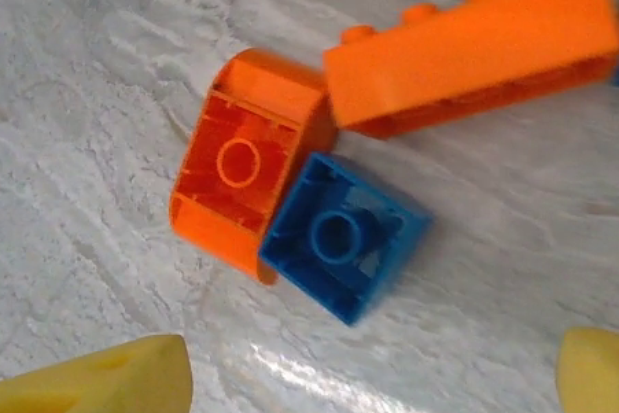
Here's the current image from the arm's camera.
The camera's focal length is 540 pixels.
**Question:** If the small upturned blue brick at 342,238 slid into the upturned orange curved brick at 240,161, which way would the upturned orange curved brick at 240,161 get knocked from the camera's view, left or right?
**Answer:** left

**Question:** Tap the upturned orange curved brick at 240,161 on its left side, camera view. Does the upturned orange curved brick at 240,161 end up farther or closer, relative to the small upturned blue brick at 342,238?
**Answer:** closer

**Question:** If this image loads line by line from the bottom up, which of the upturned orange curved brick at 240,161 or the small upturned blue brick at 342,238 appears on screen first?
**Answer:** the small upturned blue brick

